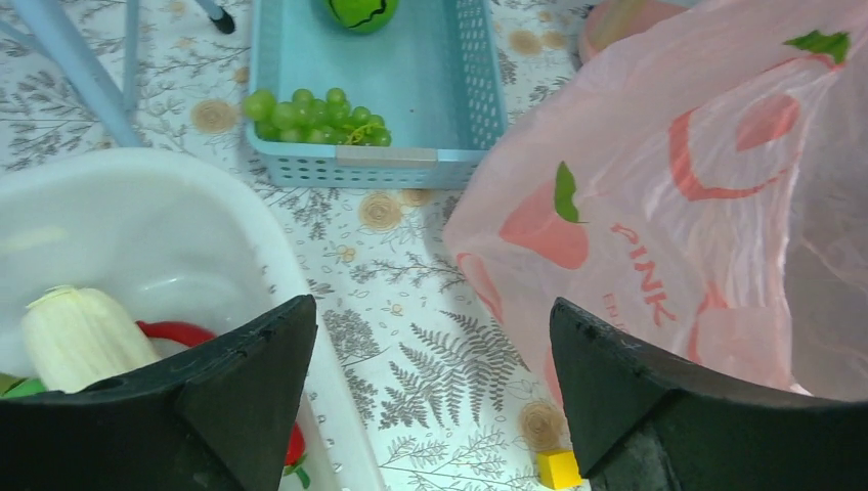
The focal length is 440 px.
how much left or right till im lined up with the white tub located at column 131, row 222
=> 187 mm left
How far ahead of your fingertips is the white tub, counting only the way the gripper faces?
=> 105 mm
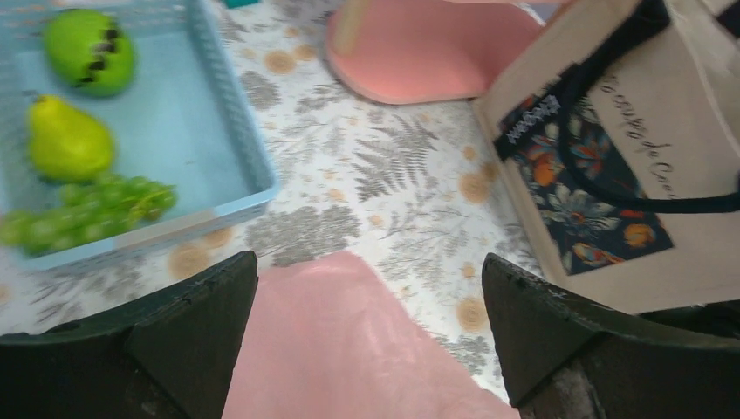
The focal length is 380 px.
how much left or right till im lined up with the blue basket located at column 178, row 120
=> 224 mm left
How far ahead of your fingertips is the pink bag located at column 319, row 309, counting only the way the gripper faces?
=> 31 mm
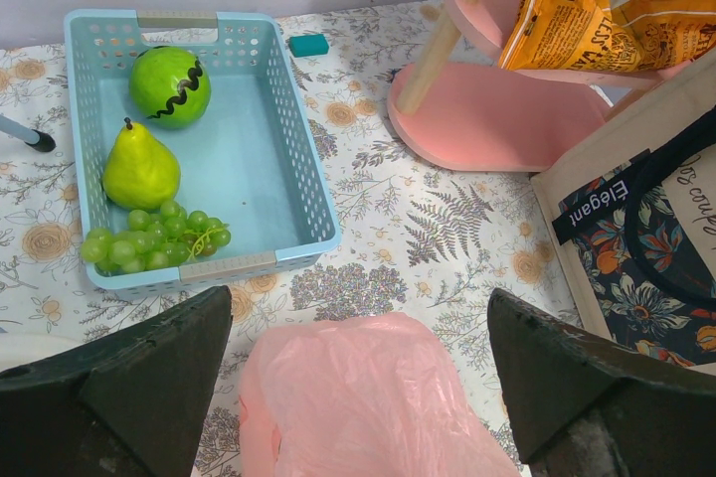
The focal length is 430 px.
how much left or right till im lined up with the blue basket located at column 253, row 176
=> 123 mm left
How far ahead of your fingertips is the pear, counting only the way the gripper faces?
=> 214 mm
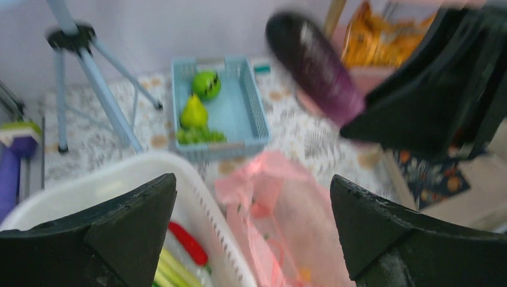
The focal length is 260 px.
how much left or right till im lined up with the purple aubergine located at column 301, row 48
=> 38 mm right
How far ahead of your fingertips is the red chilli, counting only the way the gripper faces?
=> 97 mm
